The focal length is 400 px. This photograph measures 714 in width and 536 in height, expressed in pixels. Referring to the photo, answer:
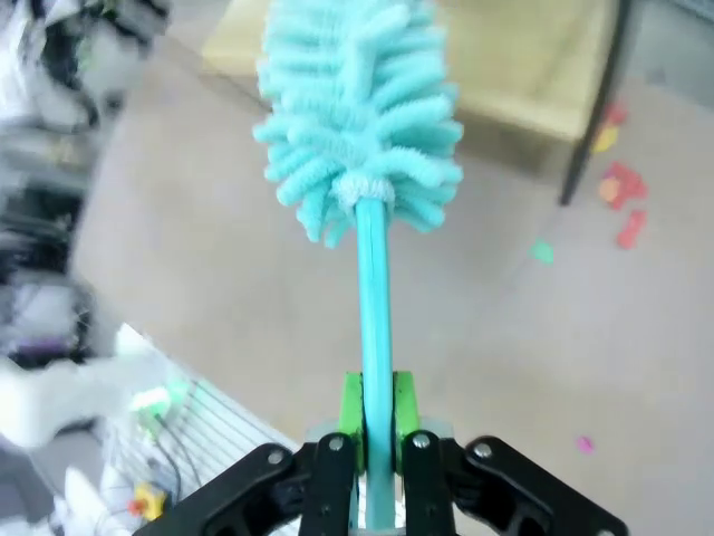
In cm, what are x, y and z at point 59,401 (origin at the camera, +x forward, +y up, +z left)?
(50.9, -20.2, 48.4)

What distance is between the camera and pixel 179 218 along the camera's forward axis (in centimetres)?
58.6

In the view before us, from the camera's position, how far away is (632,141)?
1.184ft

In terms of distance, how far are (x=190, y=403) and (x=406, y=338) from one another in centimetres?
51.5

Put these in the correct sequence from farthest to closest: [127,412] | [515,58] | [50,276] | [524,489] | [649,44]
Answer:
[50,276] → [127,412] → [649,44] → [515,58] → [524,489]

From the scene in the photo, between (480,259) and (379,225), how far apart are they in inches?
12.71

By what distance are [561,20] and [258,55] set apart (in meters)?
0.28

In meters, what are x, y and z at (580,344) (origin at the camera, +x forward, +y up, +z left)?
(0.374, -0.070, -0.236)

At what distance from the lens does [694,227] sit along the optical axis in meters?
0.33

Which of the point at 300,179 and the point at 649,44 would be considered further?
the point at 649,44

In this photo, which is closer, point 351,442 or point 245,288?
point 351,442

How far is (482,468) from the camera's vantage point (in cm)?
9.3

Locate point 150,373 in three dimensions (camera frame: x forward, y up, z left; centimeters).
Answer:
(72.1, -19.3, 41.4)

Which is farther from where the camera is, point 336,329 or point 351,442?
point 336,329

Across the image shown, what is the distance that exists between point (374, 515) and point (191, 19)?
2.770 ft

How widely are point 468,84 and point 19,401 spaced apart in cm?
67.3

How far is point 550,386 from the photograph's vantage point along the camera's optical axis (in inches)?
15.09

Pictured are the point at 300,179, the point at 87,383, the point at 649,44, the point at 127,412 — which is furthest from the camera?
the point at 127,412

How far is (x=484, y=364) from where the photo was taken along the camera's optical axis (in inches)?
16.19

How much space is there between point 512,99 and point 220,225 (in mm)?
428

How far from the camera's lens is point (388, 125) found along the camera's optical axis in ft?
0.42

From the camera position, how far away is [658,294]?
0.34 metres

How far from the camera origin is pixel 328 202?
0.455 feet
